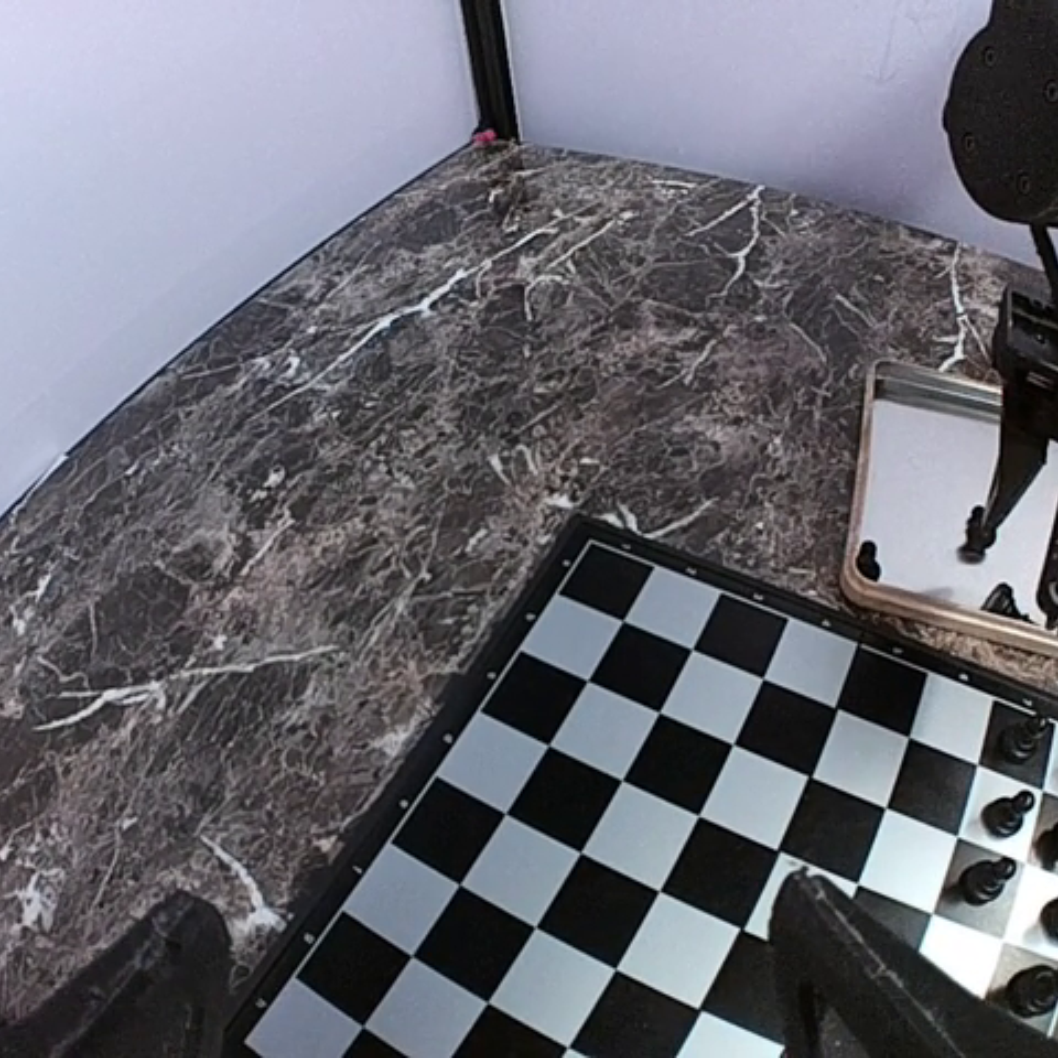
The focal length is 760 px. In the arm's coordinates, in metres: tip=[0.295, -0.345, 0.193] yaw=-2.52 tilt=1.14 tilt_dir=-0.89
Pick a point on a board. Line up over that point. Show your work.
Board: pixel (671, 737)
Going straight down, the gripper lands at: (562, 1016)
Error right in the picture ~ 0.046 m
Error up in the picture ~ 0.102 m
Picture right, in the arm's axes = (cos(yaw), sin(yaw)) = (cos(-2.52), sin(-2.52)) = (-0.813, -0.582)
Picture up, in the arm's axes = (-sin(yaw), cos(yaw)) = (0.582, -0.813)
Move = error right * picture right + error up * picture up = 0.046 * (-0.813, -0.582) + 0.102 * (0.582, -0.813) = (0.022, -0.110) m
Target = tip + move = (0.295, -0.345) + (0.022, -0.110) = (0.317, -0.455) m
Distance to move = sqrt(0.022**2 + (-0.110)**2) = 0.112 m
Lined up before moving (within 0.02 m)? 0.112 >= 0.02, so no
